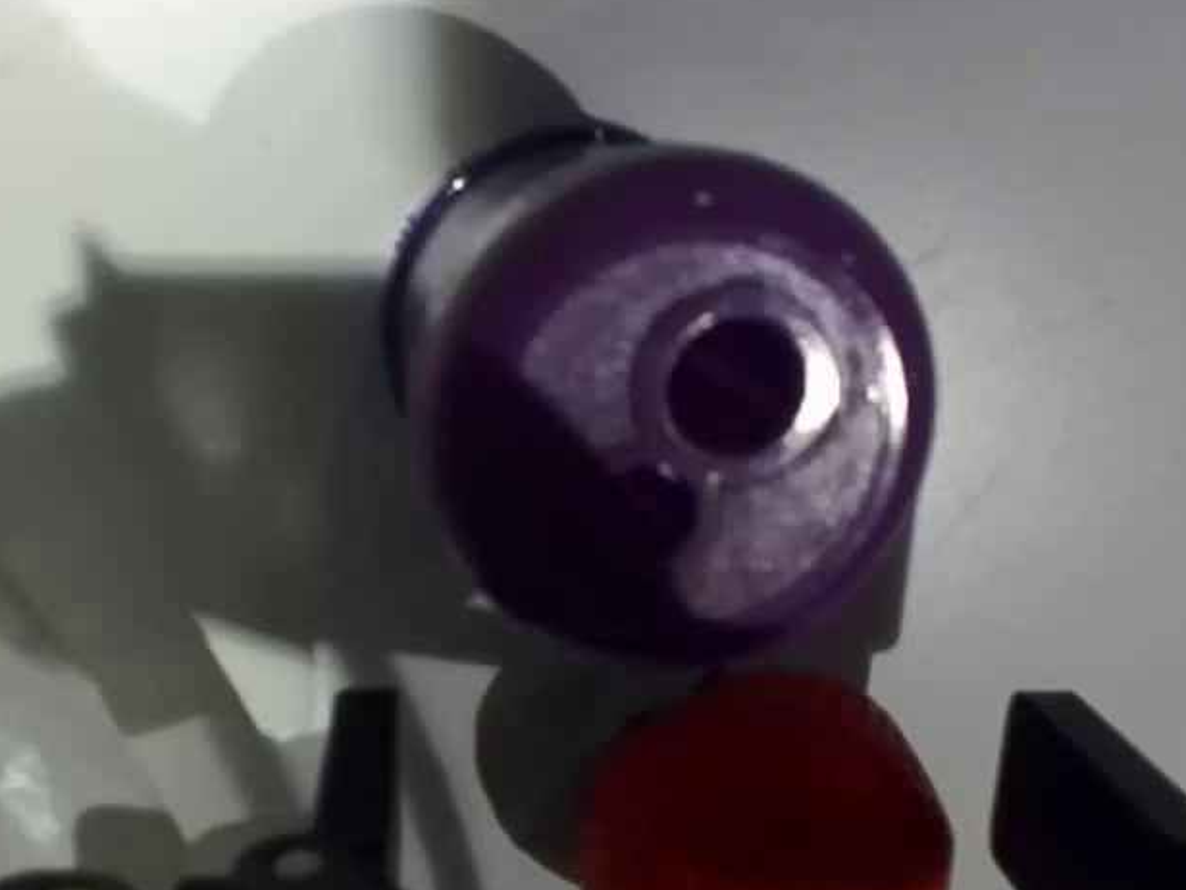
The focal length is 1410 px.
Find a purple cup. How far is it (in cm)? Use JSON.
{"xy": [692, 403], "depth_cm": 11.6}
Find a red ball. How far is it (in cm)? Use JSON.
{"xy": [769, 883], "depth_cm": 15.5}
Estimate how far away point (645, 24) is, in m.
0.161
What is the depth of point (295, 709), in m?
0.186
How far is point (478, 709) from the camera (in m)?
0.189
